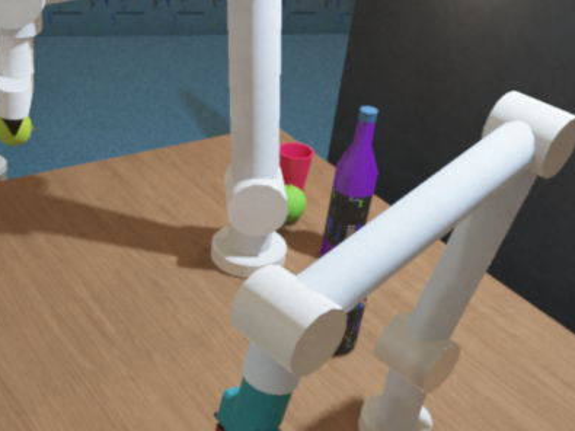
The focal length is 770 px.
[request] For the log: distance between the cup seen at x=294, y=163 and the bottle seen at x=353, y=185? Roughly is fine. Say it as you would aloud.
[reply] twenty-three centimetres
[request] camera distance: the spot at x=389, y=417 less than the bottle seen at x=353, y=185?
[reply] yes
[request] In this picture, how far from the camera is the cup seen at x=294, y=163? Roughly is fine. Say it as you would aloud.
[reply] one hundred sixty centimetres
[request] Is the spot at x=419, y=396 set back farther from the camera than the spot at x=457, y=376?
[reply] no
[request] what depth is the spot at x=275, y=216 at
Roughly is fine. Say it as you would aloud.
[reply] one hundred thirty-six centimetres
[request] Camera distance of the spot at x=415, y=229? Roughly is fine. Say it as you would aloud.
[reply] eighty-two centimetres
